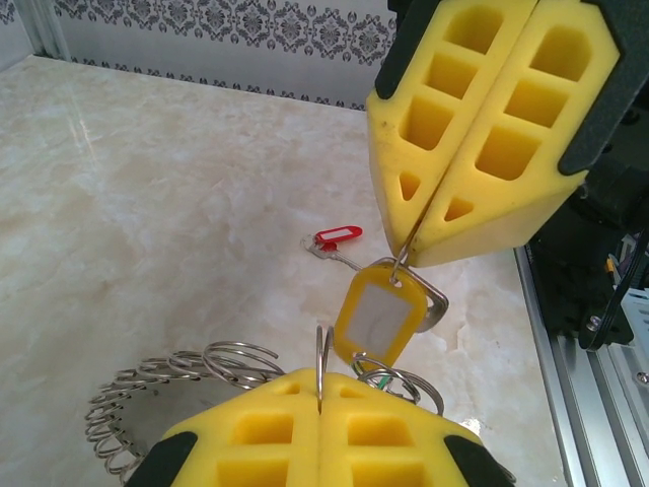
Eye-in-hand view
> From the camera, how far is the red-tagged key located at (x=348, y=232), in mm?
387
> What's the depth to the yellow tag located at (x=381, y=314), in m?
0.109
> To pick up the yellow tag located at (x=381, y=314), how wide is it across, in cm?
2.1
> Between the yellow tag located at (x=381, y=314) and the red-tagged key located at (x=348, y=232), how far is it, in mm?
280
